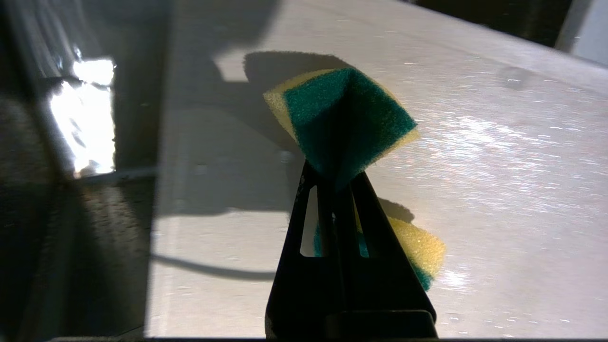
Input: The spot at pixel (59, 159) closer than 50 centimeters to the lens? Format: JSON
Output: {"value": true}
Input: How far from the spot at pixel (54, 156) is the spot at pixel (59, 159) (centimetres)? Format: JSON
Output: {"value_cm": 0.5}
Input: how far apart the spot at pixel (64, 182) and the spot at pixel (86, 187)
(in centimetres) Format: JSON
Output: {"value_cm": 1.9}
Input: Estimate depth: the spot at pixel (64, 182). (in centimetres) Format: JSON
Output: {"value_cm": 30.6}
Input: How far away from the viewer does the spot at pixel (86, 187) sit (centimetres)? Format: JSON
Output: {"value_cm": 32.1}
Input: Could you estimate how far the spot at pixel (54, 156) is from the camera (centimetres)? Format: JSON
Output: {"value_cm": 29.6}
